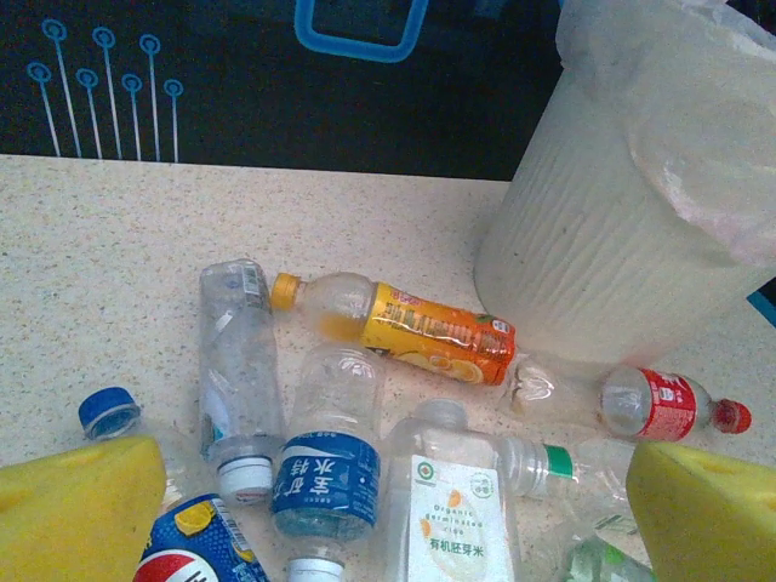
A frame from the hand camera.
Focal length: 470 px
### Would a robot be mistaken if it reported that the blue-labelled bottle seen at x=327, y=481 appears left of the orange-capped bottle seen at x=467, y=346 in the camera image?
no

### Suppose the blue-labelled bottle seen at x=327, y=481 and the orange-capped bottle seen at x=467, y=346 swapped spots. In the image, which side of the blue-labelled bottle seen at x=327, y=481 would the orange-capped bottle seen at x=467, y=346 then be on: right or left?
left

### If this photo were turned upside down, which would then appear lower in it: the blue-labelled bottle seen at x=327, y=481 or the orange-capped bottle seen at x=467, y=346?
the orange-capped bottle

